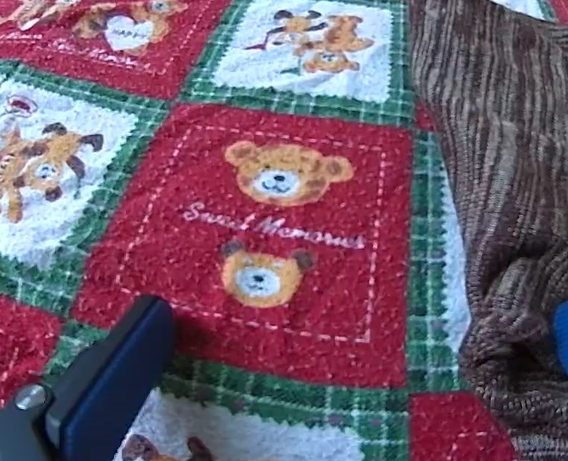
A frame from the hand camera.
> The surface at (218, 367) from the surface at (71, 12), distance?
189 mm.
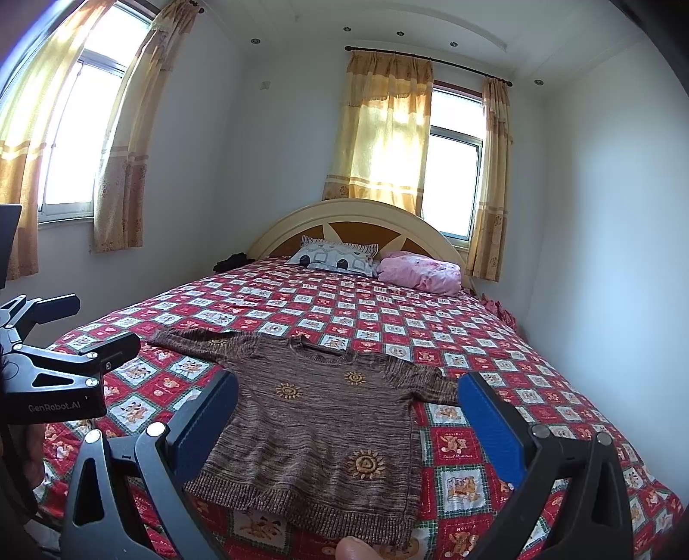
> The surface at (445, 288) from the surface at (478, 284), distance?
637 mm.
